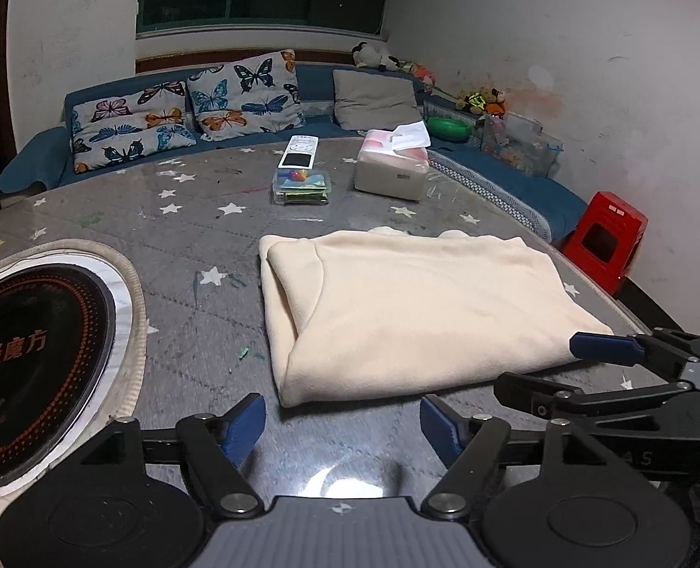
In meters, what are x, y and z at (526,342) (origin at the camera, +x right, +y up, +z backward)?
(0.125, -0.040, -0.230)

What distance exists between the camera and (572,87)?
1548 mm

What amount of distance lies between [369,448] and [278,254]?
156 millimetres

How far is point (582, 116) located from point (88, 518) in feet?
7.543

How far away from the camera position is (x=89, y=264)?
0.276 metres

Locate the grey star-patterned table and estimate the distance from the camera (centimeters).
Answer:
(207, 226), 33.7 centimeters

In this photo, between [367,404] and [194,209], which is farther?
[194,209]

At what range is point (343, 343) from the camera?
20.2 cm

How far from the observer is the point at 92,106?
1.272m

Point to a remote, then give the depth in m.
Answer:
(299, 152), 0.499 m

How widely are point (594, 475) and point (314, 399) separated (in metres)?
0.155

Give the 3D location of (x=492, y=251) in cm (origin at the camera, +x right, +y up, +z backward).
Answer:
(13.7, 3.3, -32.4)

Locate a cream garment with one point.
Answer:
(413, 307)

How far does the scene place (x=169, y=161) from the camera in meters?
0.477

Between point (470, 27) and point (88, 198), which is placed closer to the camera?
point (88, 198)

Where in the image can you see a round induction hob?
[29,365]

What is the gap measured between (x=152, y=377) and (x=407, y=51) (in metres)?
3.158

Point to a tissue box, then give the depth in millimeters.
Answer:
[392,168], 418 millimeters

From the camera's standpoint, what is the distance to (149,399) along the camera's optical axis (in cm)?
18.2

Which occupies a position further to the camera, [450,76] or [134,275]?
[450,76]

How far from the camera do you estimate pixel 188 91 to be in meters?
1.538

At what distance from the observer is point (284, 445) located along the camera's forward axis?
17.5 centimetres
